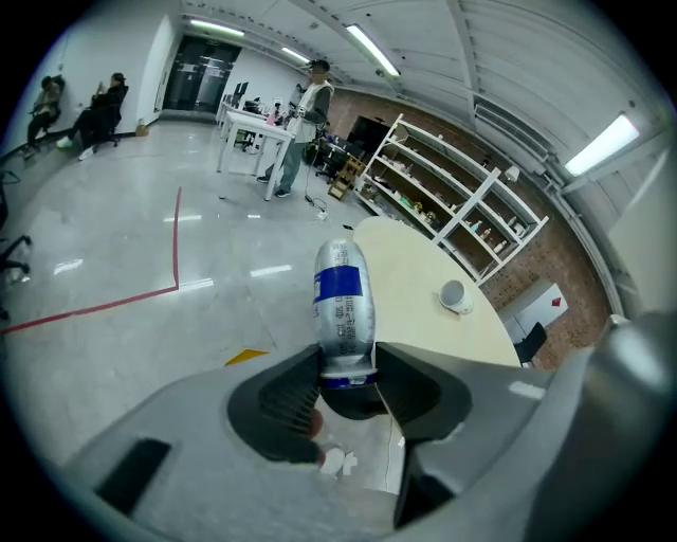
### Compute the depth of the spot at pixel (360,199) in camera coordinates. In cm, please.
359 cm

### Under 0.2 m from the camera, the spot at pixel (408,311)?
nope

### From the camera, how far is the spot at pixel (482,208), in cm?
203 cm

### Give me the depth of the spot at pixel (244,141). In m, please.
2.48 m

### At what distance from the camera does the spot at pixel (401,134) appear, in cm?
283 cm

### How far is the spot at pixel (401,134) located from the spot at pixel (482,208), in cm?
235 cm

